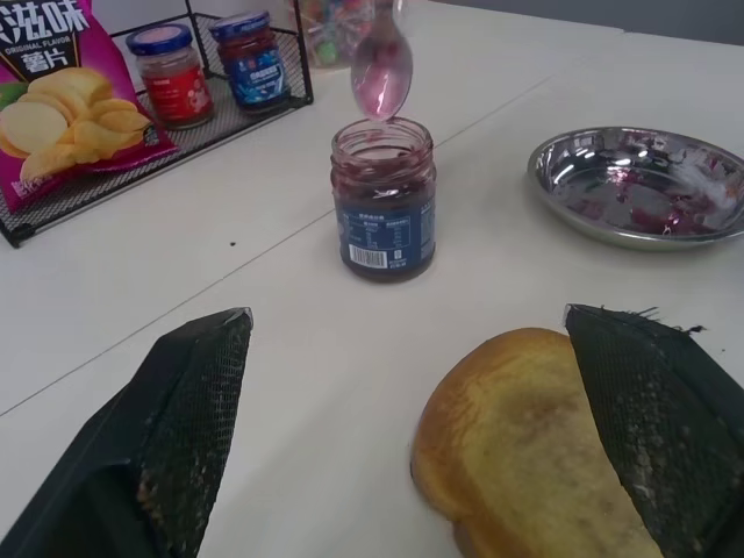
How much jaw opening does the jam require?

About 2.1 inches, judging by the image.

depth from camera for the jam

Estimated at 9.1 inches.

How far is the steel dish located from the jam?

The distance is about 7.7 inches.

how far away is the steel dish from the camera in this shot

Roughly 12.3 inches from the viewpoint.

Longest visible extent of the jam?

Estimated 3.4 inches.

